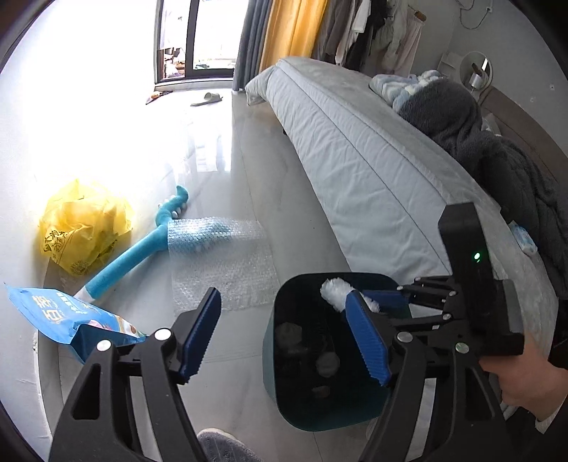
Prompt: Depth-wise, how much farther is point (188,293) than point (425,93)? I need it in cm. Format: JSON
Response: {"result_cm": 23.1}

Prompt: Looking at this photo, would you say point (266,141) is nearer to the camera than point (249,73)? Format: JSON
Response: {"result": true}

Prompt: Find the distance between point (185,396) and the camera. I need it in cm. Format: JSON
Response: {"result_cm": 36.7}

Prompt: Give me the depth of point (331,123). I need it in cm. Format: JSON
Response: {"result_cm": 48.1}

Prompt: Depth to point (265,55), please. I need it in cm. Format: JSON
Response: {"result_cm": 125.0}

